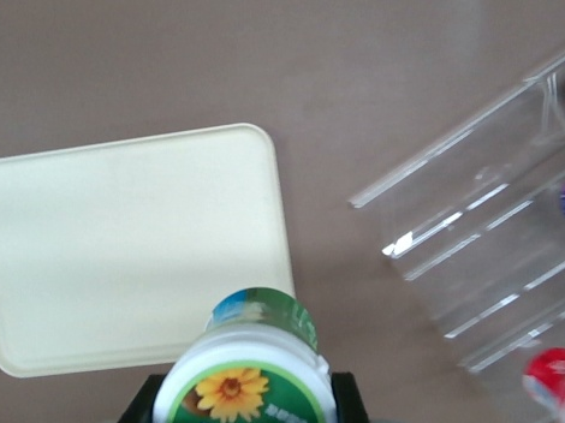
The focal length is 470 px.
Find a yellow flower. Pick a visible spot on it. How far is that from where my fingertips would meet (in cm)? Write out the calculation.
Where the fingertips would meet: pixel (253, 390), depth ≈ 15.5 cm
Yellow flower: pixel (231, 393), depth ≈ 13.1 cm
Forward = object depth - fingertip depth = 13.1 - 15.5 = -2.4 cm
Right of the fingertips ≈ -0.5 cm
Down from the fingertips ≈ -0.7 cm
Straight-line distance = √(forward² + right² + down²) = √((-2.4)² + (-0.5)² + (-0.7)²) = 2.5 cm
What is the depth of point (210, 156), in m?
0.53
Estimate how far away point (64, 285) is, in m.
0.56
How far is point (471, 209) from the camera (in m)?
0.52
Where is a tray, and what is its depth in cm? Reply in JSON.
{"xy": [120, 249], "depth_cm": 55.4}
